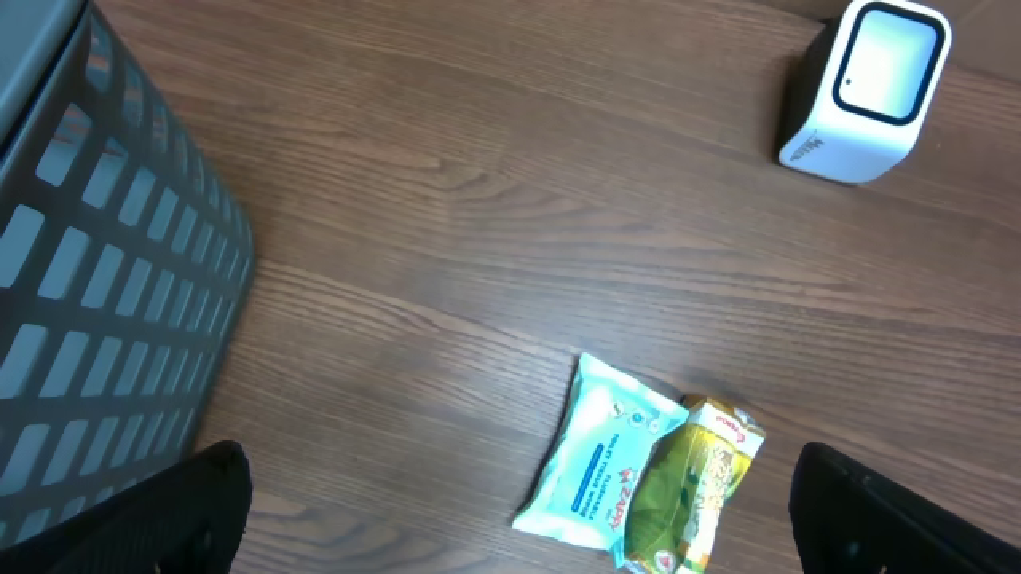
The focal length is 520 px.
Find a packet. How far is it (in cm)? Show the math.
Position in the image: (618, 416)
Edges: (570, 542), (636, 379)
Size in pixels = sqrt((636 - 570)^2 + (542 - 379)^2) = 176 px
Actual size: about 12.3 cm
Distance from the camera = focal length * actual size / size in pixels = 520 * 12.3 / 176 = 36.3 cm
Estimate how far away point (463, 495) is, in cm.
37.7
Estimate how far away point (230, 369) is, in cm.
38.2
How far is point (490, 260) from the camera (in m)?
0.416
